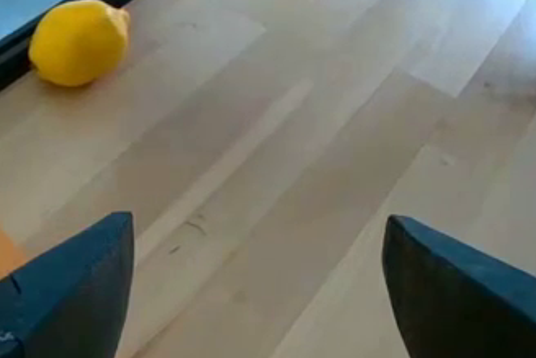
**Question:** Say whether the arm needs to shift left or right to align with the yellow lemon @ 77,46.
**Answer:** left

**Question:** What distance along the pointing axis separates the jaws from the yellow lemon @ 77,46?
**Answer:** 10.0 in

